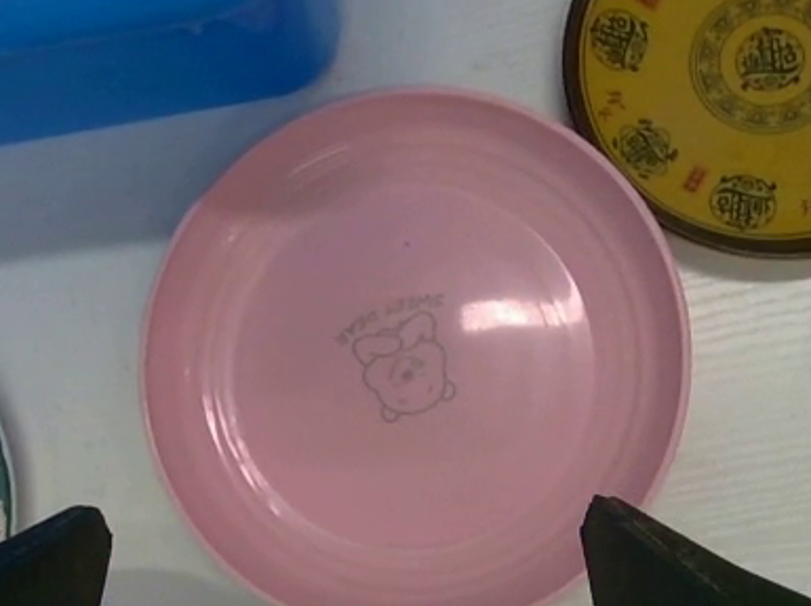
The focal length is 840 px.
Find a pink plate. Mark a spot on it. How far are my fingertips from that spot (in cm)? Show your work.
Where the fingertips would meet: pixel (343, 519), depth ≈ 14.9 cm
Pink plate: pixel (416, 354), depth ≈ 31.9 cm
Forward = object depth - fingertip depth = 31.9 - 14.9 = 17.0 cm
Right of the fingertips ≈ 2.2 cm
Down from the fingertips ≈ -4.1 cm
Distance = √(forward² + right² + down²) = √(17.0² + 2.2² + (-4.1)²) = 17.6 cm
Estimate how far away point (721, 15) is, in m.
0.299
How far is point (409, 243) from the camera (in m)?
0.322
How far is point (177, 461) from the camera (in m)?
0.324
